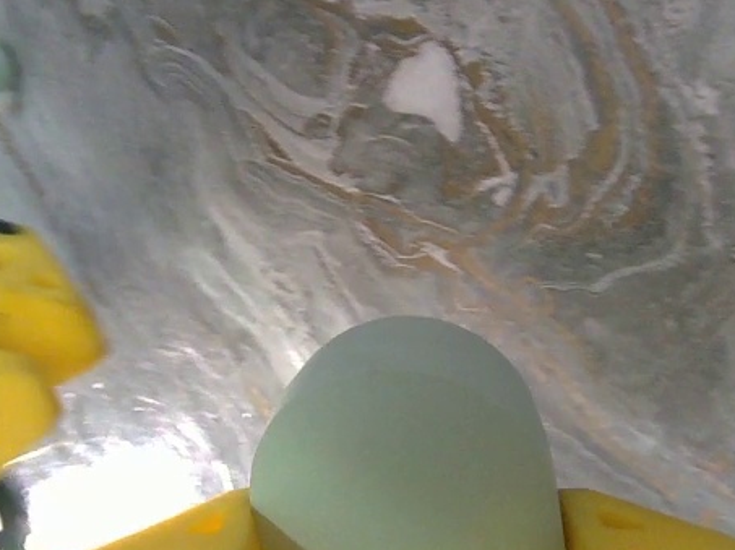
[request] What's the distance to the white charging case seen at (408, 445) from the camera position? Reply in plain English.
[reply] The image puts the white charging case seen at (408, 445) at a depth of 7.6 cm.
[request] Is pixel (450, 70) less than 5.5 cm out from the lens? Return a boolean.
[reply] False
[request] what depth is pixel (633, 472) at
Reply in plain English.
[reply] The image puts pixel (633, 472) at a depth of 12.9 cm.
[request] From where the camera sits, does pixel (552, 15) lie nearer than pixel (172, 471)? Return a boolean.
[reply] True
